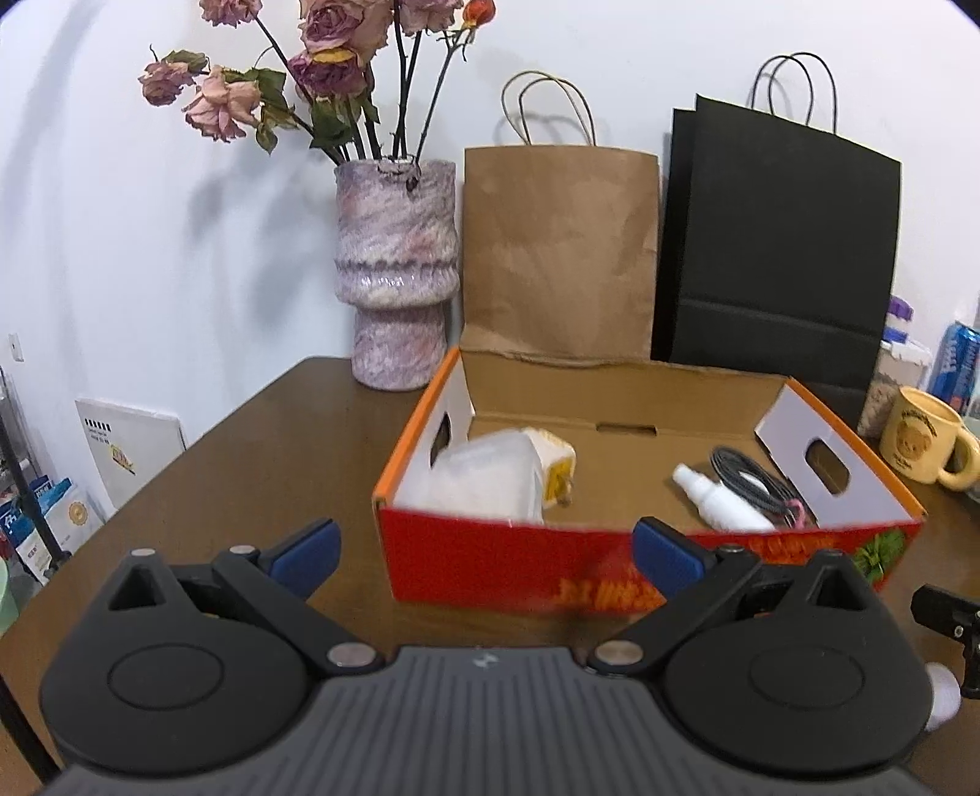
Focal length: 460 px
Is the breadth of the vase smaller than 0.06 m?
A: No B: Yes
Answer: A
